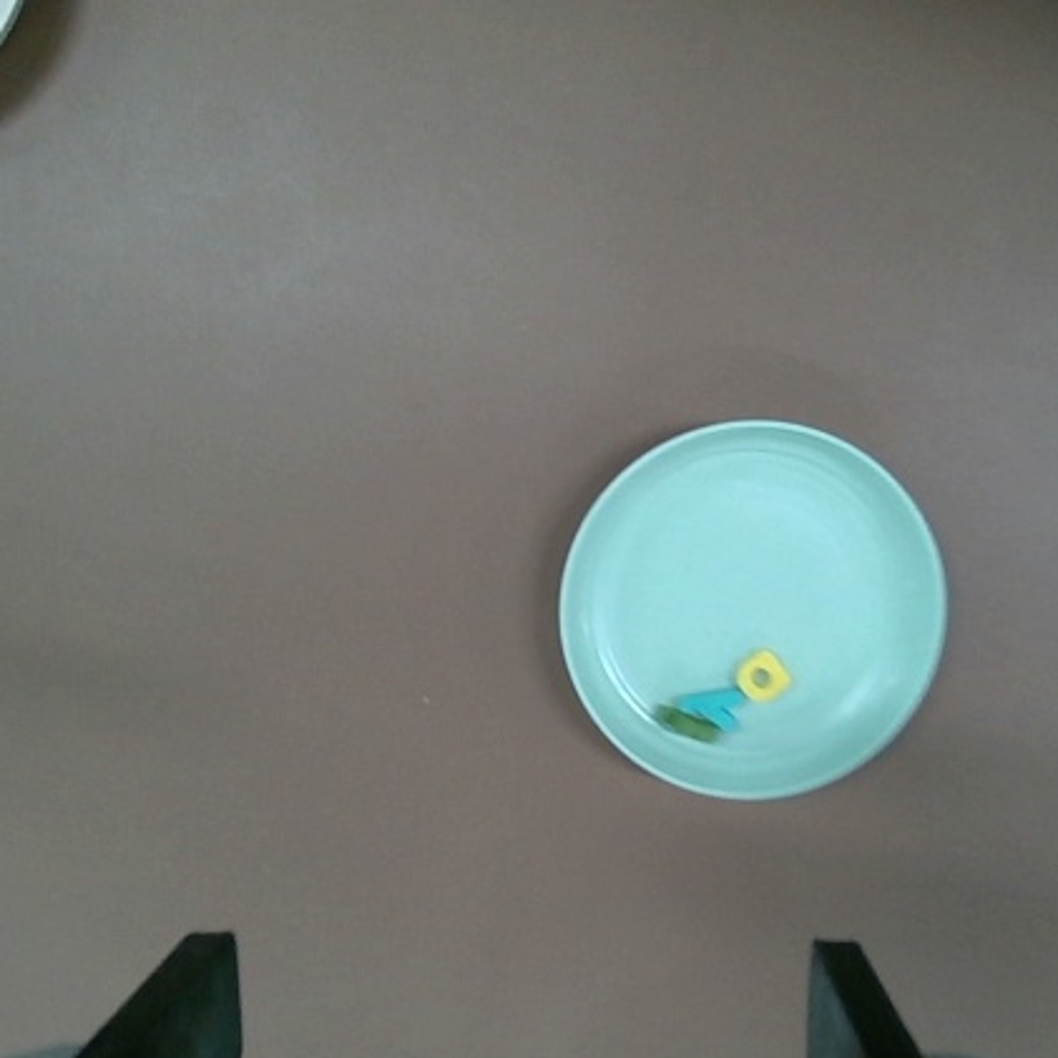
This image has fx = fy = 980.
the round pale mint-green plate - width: 19.8 centimetres
